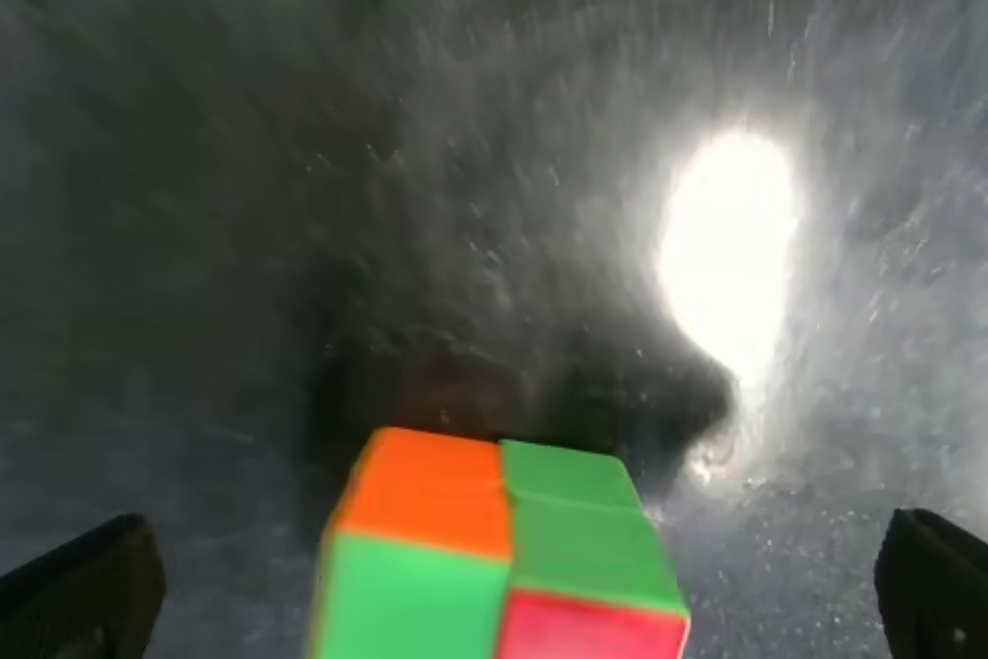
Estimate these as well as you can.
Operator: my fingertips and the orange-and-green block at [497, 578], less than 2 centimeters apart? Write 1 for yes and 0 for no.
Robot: 1
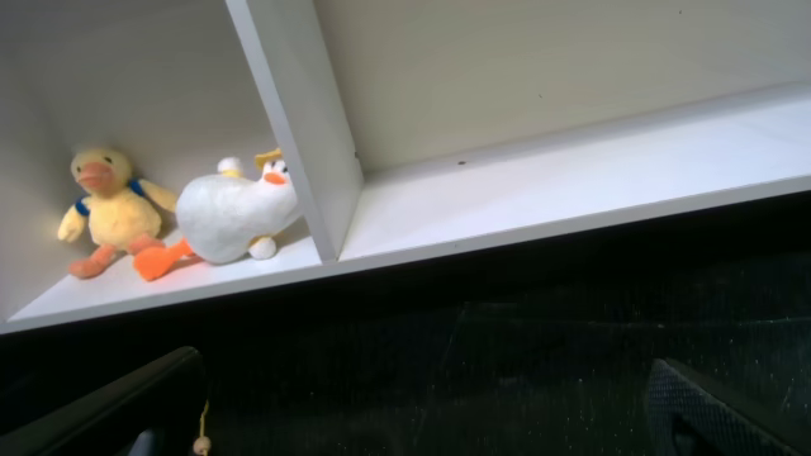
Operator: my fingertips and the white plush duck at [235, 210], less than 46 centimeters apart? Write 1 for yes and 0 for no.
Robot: 1
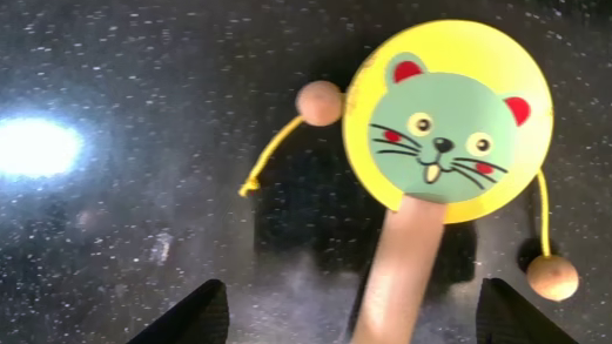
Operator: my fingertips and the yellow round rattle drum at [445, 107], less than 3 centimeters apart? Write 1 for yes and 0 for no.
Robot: 0
